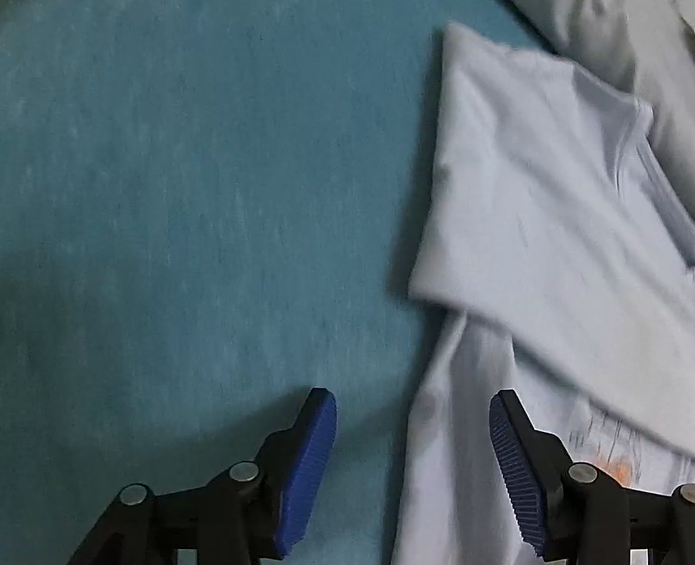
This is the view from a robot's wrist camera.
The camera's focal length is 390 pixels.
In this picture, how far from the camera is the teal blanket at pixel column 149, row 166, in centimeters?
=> Maybe 13.1 cm.
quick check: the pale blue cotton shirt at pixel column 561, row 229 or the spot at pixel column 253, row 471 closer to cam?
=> The spot at pixel column 253, row 471 is the nearer one.
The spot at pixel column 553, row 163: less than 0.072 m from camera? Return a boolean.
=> false
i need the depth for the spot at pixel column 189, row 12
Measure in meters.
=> Somewhere near 0.141 m.
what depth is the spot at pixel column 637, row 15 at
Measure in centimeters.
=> Looks like 21.7 cm.
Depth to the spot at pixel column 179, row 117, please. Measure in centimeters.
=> Somewhere near 13.7 cm.
